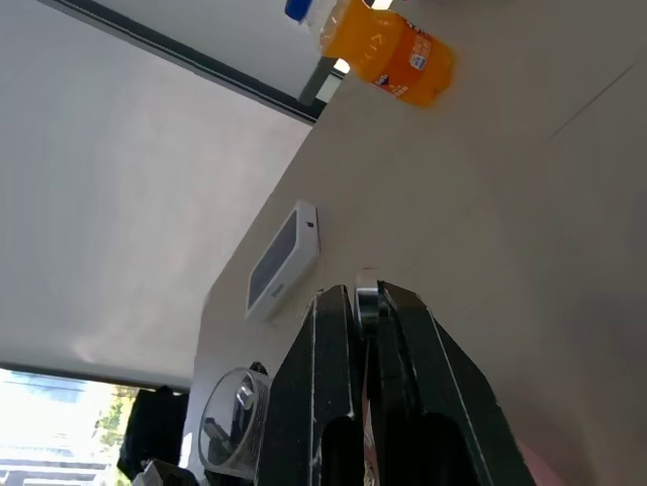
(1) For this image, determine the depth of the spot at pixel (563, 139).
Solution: 25.1 centimetres.
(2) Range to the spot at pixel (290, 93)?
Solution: 81.3 centimetres.
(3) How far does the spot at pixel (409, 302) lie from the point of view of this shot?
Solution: 8.4 centimetres.
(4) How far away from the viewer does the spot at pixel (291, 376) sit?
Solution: 6.9 centimetres.
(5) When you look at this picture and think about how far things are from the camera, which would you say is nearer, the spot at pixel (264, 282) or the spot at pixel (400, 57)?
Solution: The spot at pixel (400, 57).
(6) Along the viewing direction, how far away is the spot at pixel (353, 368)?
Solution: 6.9 centimetres.
